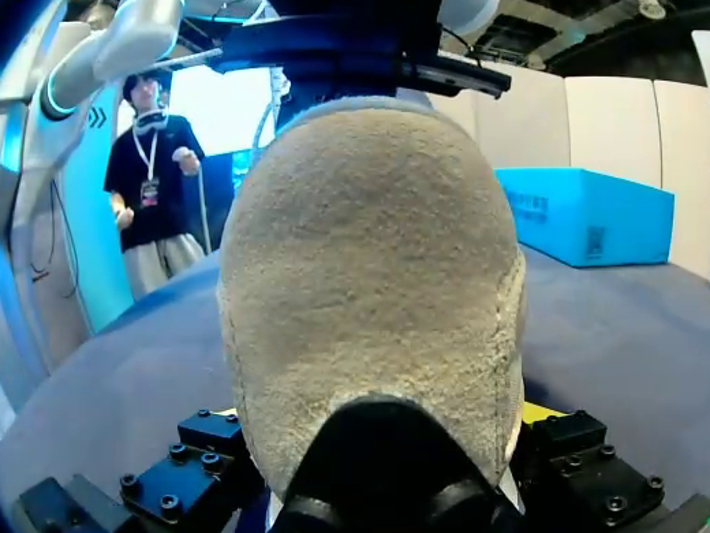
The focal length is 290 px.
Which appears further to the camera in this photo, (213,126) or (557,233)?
(213,126)

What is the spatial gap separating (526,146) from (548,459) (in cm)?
232.5

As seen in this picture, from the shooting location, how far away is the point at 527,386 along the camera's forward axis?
131mm

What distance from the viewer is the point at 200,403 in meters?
0.14

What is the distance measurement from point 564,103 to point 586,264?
2317 millimetres

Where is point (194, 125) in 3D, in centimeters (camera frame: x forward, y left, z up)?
(144.2, 102.6, 89.7)

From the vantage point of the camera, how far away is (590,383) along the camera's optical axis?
11.7 centimetres

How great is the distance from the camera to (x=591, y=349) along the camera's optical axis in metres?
0.15

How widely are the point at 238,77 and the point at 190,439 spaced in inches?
80.15

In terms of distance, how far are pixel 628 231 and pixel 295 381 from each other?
50.1 cm

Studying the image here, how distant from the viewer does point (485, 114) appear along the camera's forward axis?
1743 mm

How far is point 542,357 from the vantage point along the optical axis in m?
0.15

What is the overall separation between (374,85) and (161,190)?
1.30 m

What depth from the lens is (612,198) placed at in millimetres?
280

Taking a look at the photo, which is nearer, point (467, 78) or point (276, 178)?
point (276, 178)

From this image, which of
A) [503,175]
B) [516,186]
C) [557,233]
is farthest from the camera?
[503,175]

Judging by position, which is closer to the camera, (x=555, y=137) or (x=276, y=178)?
(x=276, y=178)

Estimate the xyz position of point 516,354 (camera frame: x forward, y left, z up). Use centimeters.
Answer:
(5.6, -3.7, -2.0)

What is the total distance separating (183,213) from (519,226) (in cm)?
132.1

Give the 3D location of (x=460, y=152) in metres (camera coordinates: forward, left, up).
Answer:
(0.057, -0.022, 0.026)

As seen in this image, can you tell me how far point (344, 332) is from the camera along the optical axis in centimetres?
5.5

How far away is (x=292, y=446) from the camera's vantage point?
2.05 inches

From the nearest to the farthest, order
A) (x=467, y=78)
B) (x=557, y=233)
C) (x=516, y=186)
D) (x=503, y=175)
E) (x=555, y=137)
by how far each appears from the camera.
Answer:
(x=467, y=78), (x=557, y=233), (x=516, y=186), (x=503, y=175), (x=555, y=137)
